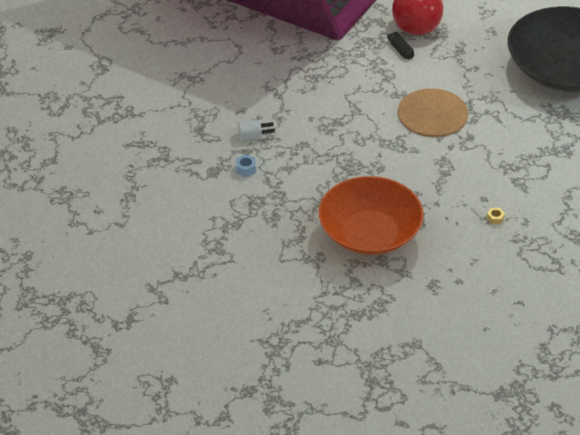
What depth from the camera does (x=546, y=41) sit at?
7.111 ft

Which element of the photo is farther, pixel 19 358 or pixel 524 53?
pixel 524 53

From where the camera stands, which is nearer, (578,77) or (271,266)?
(271,266)

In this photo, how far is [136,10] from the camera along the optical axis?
7.351ft

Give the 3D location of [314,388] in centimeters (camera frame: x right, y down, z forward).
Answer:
(2.9, 19.7, 174.8)

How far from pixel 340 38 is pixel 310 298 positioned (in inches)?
19.50

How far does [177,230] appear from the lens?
1.93 metres

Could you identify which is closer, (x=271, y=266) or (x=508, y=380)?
(x=508, y=380)

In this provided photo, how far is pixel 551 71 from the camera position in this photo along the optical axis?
2130 mm

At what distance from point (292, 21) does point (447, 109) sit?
11.15 inches

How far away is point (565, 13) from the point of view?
2169mm

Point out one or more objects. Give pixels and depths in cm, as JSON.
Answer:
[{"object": "nut", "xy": [496, 212], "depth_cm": 193.6}]

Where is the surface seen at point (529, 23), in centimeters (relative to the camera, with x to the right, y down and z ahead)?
(34.1, -27.6, 215.9)

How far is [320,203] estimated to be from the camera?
6.253 ft

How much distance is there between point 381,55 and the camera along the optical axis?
2.16m

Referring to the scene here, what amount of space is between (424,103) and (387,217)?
0.23 meters

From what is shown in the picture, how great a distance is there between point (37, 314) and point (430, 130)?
1.932 ft

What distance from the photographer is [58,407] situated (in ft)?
5.68
